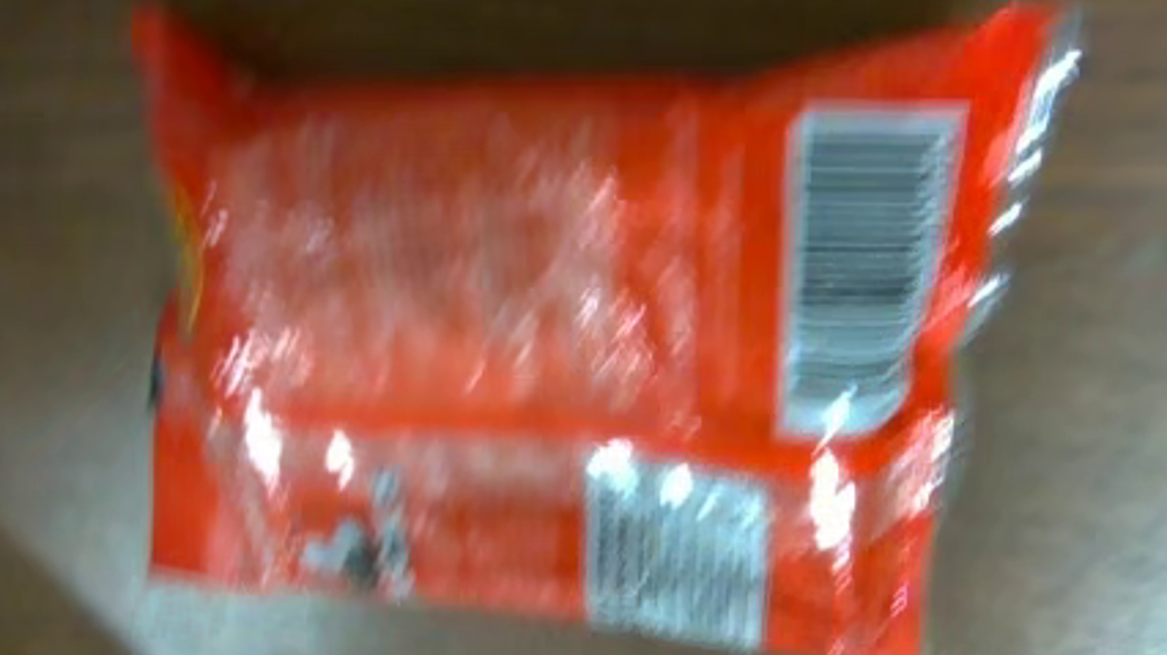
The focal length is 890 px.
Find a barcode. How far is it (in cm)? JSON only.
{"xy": [872, 154], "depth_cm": 11.0}
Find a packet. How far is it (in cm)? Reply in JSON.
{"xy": [576, 311], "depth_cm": 12.9}
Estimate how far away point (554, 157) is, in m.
0.12
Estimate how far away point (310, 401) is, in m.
0.15
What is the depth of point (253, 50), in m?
0.16
